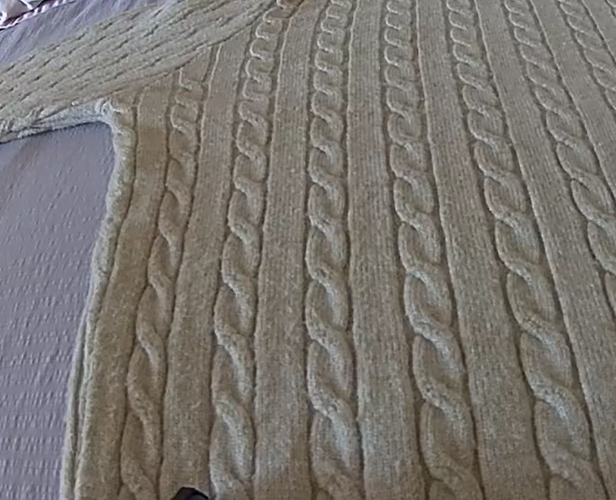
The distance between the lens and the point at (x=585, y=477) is 9.3cm.
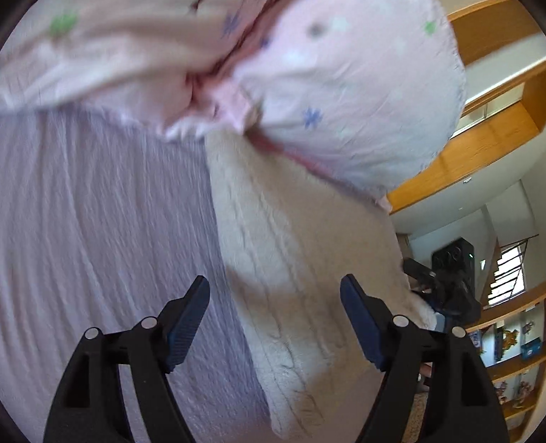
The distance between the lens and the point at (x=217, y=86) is 15.6cm.
